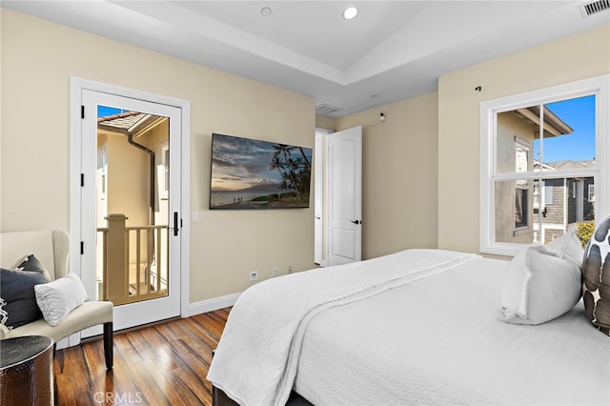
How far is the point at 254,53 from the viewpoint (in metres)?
3.22

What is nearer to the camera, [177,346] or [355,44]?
[177,346]

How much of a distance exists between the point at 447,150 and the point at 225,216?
2639 mm

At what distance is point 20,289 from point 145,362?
966 mm

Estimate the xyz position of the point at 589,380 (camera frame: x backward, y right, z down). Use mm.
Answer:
(-755, 675, 422)

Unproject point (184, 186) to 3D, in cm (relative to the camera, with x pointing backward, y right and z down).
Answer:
(-333, -126, -17)

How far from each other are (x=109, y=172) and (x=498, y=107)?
380 cm

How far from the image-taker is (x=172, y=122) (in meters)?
3.26

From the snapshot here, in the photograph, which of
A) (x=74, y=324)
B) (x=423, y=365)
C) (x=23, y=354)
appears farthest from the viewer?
(x=74, y=324)

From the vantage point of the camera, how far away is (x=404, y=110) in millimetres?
4535

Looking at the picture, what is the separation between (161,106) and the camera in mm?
3197

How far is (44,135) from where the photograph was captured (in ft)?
8.43

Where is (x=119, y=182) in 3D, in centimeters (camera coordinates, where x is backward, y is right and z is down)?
(-293, -171, -19)

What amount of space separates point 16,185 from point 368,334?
9.40ft

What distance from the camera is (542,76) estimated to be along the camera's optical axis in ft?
9.64

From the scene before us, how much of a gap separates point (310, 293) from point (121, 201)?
2.37 meters

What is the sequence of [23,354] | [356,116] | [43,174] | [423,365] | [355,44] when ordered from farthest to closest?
[356,116] → [355,44] → [43,174] → [23,354] → [423,365]

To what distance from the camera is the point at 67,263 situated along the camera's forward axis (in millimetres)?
2445

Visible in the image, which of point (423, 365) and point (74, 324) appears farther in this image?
point (74, 324)

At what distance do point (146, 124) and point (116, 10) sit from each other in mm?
975

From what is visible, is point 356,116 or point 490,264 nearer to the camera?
point 490,264

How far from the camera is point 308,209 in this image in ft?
14.7

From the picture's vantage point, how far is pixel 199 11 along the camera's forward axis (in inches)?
110
